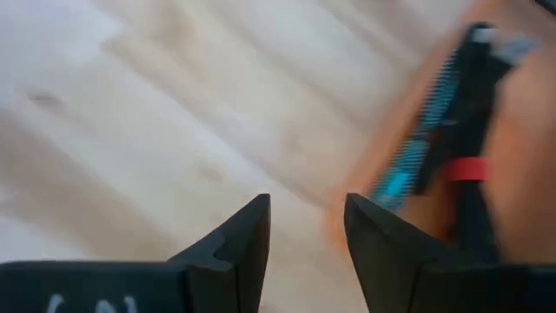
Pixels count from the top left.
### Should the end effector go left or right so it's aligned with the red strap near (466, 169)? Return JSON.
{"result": "right"}

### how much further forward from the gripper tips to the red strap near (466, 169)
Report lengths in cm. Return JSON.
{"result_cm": 7.0}

